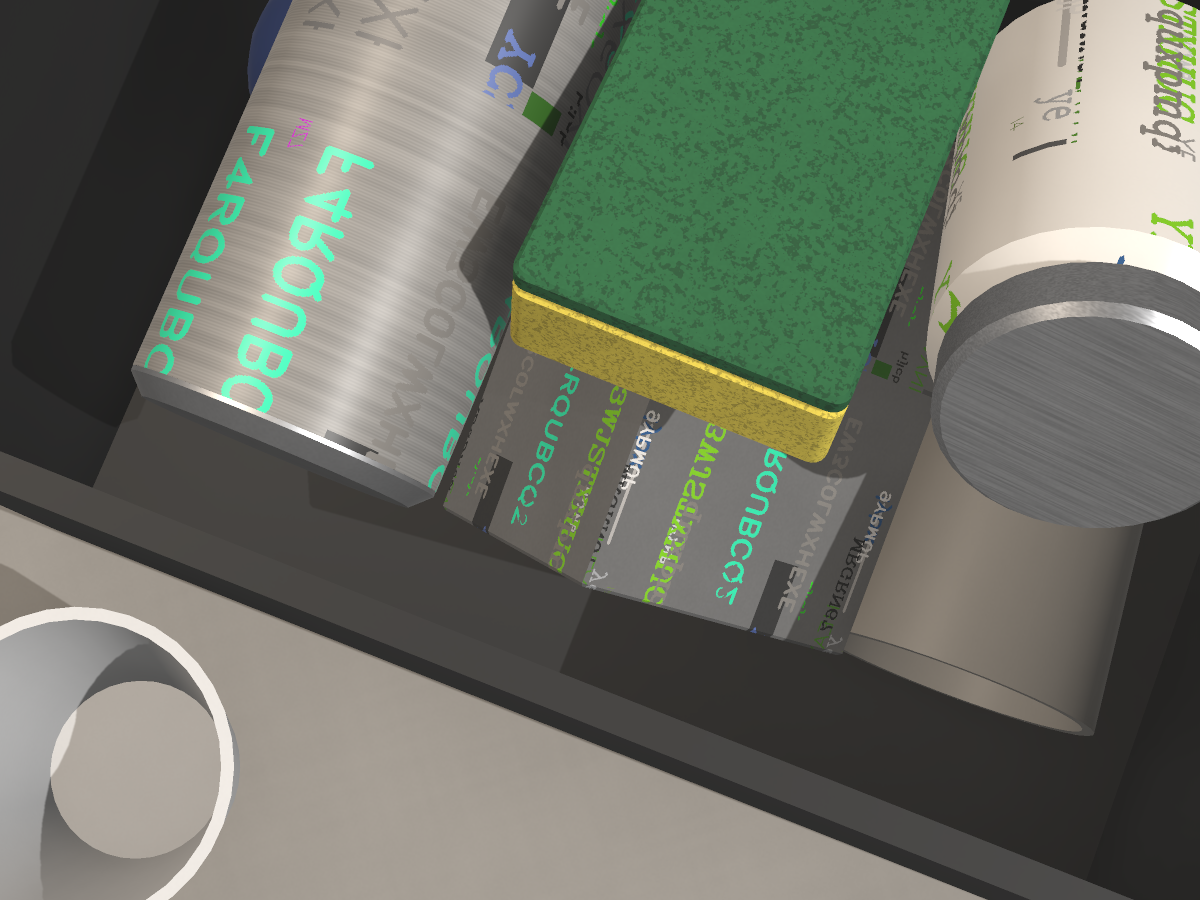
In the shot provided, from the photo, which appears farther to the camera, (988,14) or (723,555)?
(723,555)

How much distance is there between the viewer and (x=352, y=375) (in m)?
0.378

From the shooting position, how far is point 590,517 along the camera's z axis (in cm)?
43.9

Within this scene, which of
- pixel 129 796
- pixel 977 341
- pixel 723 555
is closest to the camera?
pixel 977 341

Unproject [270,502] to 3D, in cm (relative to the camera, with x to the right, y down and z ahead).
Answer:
(-9.0, 1.4, 54.7)

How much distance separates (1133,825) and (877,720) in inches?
2.82

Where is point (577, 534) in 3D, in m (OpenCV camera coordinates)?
(-0.005, 0.019, 0.441)

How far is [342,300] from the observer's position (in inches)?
14.86

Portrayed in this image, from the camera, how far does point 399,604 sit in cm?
54.3

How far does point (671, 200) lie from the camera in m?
0.377

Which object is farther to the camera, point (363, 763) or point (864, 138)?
point (363, 763)

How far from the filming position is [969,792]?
53.6cm

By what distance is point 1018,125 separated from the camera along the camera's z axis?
0.407 m

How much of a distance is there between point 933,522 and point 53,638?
0.214 meters

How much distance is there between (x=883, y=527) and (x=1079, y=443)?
9.9cm

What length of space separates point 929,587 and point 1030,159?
0.395 feet

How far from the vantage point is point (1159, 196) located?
0.380 m
